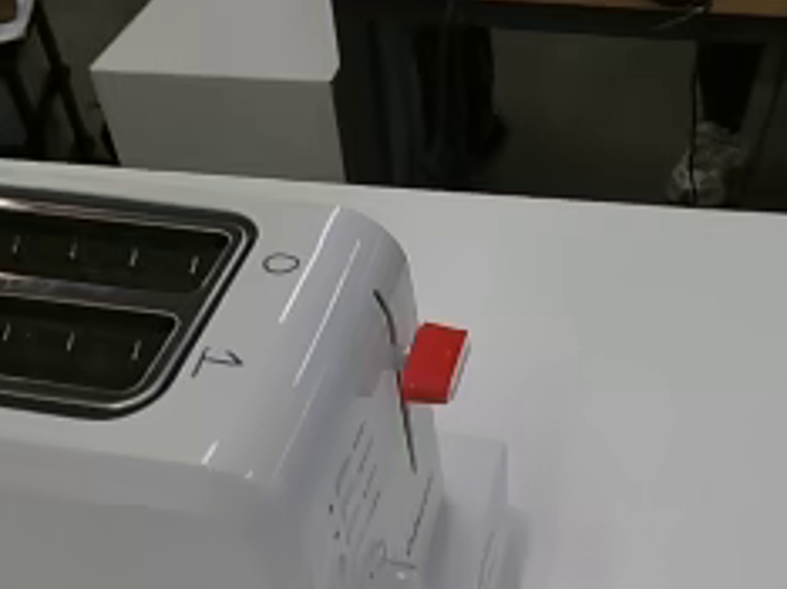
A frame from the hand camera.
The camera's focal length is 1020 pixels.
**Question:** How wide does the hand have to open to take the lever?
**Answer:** 2.3 cm

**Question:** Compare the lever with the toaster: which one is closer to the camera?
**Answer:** the toaster

